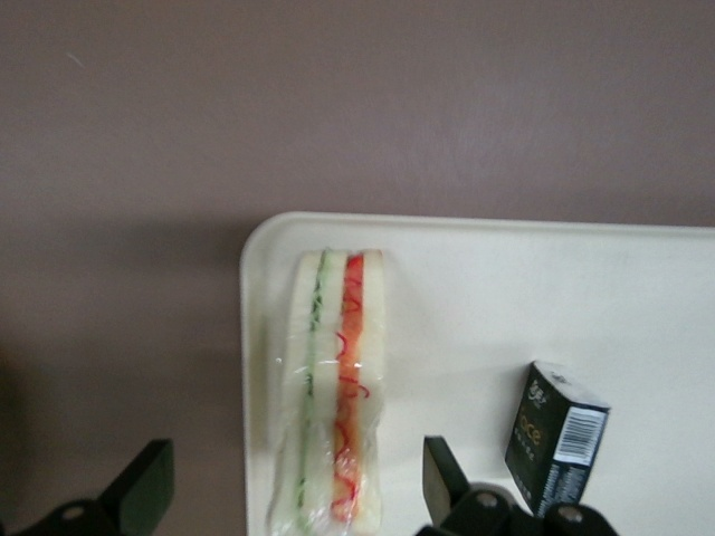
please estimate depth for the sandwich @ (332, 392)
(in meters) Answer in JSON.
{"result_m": 0.211}
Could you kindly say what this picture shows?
It shows a wrapped sandwich and a small dark box on a white tray, seen from above with black gripper fingers at the bottom edge.
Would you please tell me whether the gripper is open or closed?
The gripper is open.
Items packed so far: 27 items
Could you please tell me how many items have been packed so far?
So far, 27 items have been packed.
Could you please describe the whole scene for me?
A white tray with rounded corners rests on a plain brownish-grey surface. On it are a sandwich in clear wrapping, with green and red-orange fillings showing, and a small dark box with a barcode label. Two black gripper fingers reach in from the bottom edge of the photo.
